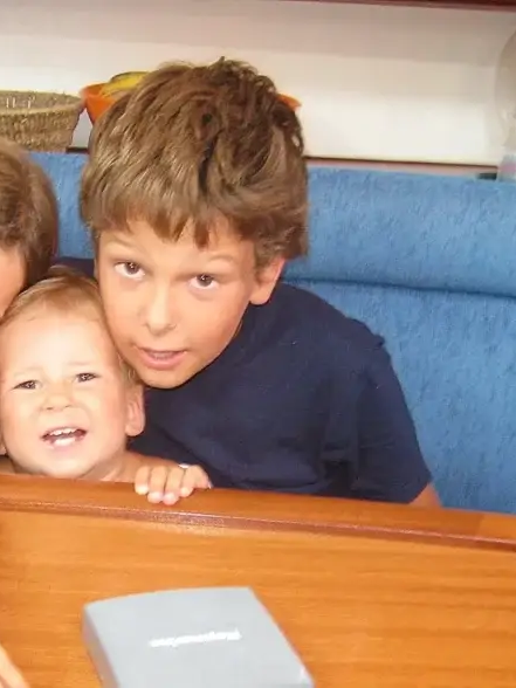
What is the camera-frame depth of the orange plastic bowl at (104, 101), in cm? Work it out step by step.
Edges: (84, 109), (293, 97)
Real size parallel to the image plane ≈ 36.9 cm
Size in pixels = sqrt((293 - 84)^2 + (109 - 97)^2) = 209 px
Focal length ≈ 1080 px
Depth = focal length * real size / size in pixels = 1080 * 36.9 / 209 = 190.7 cm
